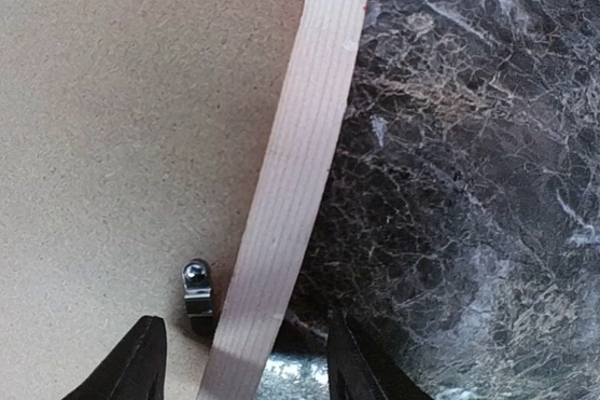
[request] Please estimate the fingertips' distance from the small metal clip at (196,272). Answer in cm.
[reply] 2.3 centimeters
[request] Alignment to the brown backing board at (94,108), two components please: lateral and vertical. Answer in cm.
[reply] left by 4.9 centimeters, up by 5.0 centimeters
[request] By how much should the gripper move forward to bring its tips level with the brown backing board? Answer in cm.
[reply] 4.3 centimeters
